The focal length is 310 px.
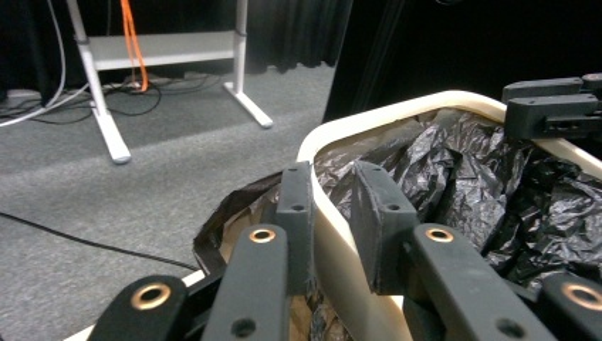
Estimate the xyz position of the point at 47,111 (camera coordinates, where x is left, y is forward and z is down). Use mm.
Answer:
(1226, 1473, -288)

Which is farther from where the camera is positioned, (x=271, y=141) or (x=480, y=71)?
(x=271, y=141)

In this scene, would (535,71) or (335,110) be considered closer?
(535,71)

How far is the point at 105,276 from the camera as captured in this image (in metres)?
0.97

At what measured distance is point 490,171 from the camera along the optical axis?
7.03 inches

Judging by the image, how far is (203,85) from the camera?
192.9 centimetres

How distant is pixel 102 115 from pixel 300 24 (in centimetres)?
138.8

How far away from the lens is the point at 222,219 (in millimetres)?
154

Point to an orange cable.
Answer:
(131, 43)

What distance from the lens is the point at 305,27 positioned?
7.199 ft

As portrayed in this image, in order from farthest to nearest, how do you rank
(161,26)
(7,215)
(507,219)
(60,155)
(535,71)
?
(161,26) > (60,155) > (7,215) > (535,71) > (507,219)

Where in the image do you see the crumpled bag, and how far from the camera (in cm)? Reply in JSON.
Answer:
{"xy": [482, 185], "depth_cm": 16.6}

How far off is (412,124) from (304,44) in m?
2.28

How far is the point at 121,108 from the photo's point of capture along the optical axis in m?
1.60

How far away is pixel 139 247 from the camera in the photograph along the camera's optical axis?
41.87 inches

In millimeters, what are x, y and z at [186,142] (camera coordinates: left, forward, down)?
(565, 1510, -140)

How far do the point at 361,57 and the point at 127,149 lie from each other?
1112 millimetres

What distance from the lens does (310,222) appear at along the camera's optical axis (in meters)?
0.08

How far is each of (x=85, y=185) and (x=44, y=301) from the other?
1.536ft
